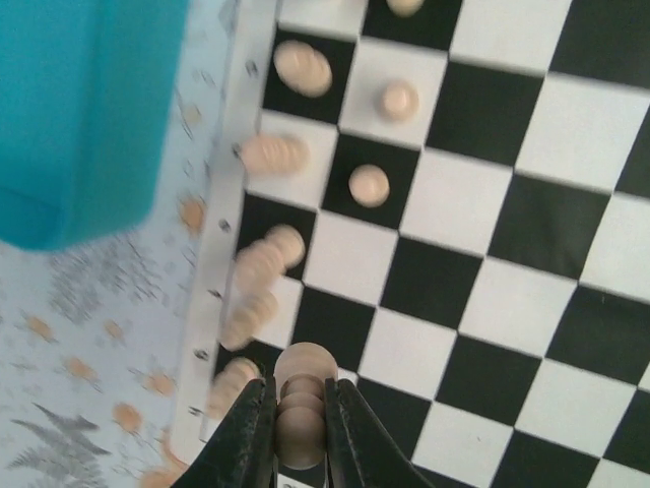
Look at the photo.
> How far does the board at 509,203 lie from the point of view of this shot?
Depth: 186 mm.
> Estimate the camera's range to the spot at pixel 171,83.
The depth is 202 mm.
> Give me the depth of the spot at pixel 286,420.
Depth: 85 mm.
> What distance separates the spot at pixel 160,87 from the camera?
195 mm.
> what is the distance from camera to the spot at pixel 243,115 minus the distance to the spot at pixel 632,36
Close to 35 mm.
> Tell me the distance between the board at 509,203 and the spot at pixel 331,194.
Best guess: 74 mm.
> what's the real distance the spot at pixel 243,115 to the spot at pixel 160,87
The distance is about 39 mm.
